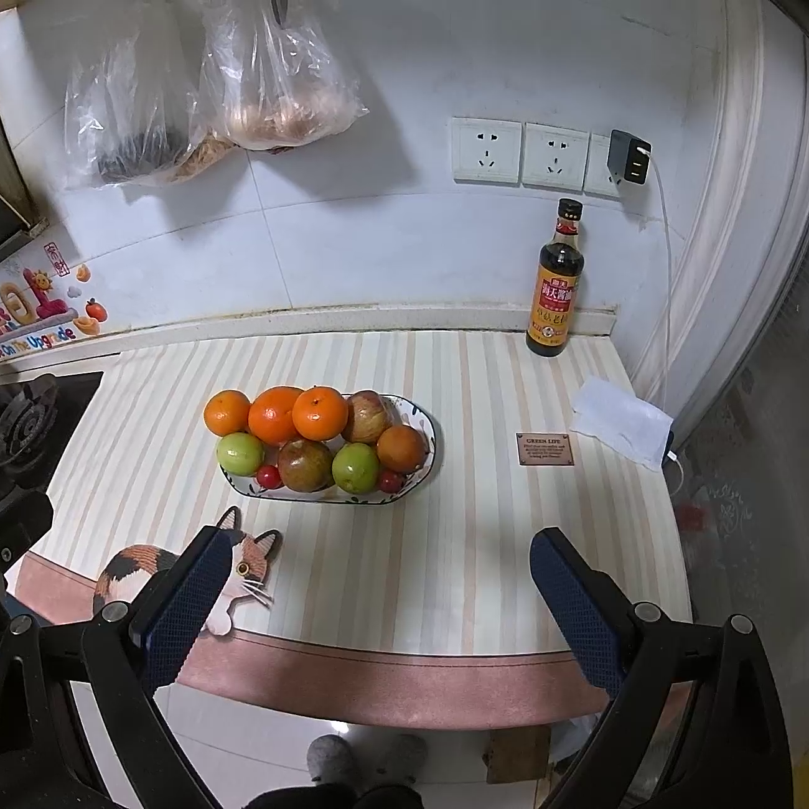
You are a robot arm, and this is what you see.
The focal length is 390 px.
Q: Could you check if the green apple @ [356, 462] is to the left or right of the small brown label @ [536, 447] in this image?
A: left
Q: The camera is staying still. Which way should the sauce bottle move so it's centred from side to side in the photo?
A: left
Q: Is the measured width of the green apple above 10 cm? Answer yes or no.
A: No
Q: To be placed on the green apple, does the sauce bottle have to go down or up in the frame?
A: down
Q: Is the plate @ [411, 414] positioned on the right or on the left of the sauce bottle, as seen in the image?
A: left
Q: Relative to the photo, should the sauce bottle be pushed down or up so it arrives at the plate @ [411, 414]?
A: down
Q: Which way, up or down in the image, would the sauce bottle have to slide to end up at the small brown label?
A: down
